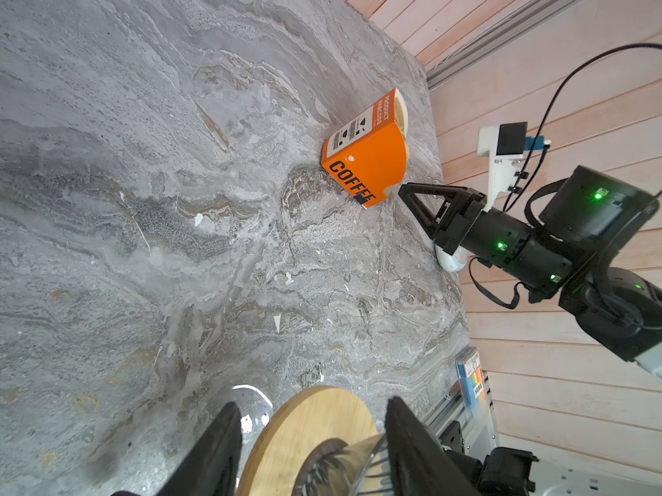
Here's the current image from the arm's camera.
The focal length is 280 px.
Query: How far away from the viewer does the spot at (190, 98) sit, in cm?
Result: Maybe 27.4 cm.
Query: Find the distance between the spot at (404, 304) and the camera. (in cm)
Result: 50.6 cm, roughly.
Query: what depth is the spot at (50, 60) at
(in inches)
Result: Around 7.8 in.
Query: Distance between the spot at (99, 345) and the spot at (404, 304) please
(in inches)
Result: I'd say 17.2 in.
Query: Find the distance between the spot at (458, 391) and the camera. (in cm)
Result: Estimated at 60.8 cm.
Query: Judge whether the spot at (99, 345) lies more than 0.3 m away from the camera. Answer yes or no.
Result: no
